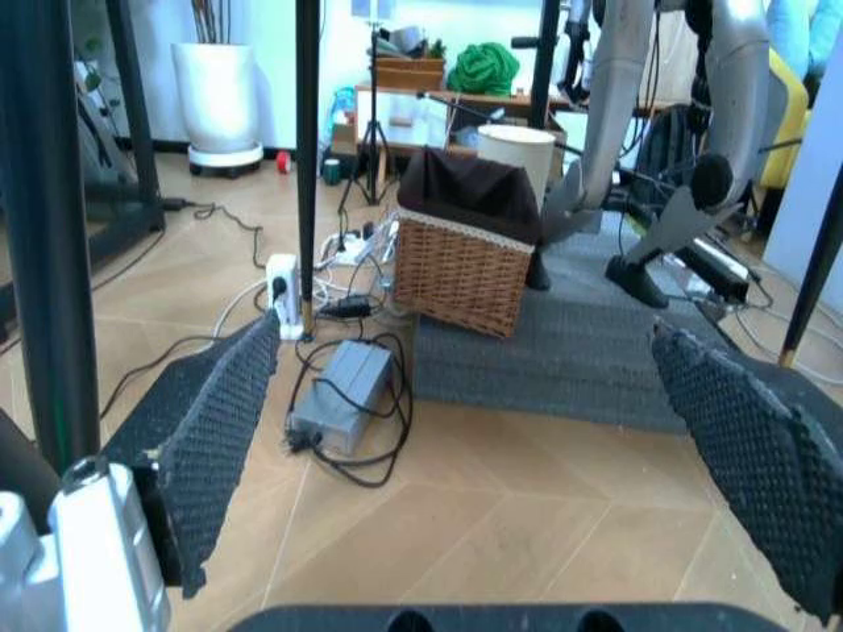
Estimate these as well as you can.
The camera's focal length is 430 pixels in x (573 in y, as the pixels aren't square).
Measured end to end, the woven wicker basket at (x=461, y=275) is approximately 28.5 centimetres.
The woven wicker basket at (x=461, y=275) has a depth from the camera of 95.4 centimetres.
